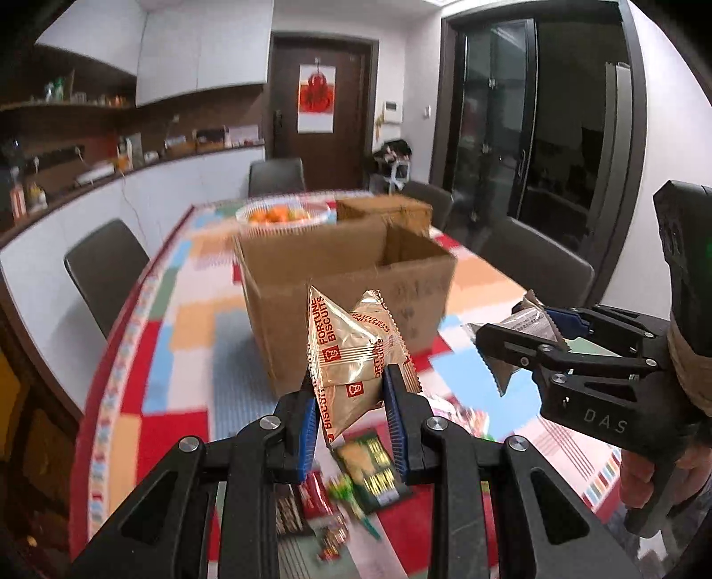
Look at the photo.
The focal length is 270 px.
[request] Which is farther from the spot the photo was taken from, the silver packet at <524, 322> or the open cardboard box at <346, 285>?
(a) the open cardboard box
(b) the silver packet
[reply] a
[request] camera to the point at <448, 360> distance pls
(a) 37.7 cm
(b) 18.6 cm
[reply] a
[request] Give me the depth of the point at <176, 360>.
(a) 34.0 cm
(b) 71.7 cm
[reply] a
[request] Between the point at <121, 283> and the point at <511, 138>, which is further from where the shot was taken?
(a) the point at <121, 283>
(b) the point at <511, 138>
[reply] b
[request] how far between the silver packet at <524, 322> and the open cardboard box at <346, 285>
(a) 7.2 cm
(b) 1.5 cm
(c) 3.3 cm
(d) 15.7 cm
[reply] d
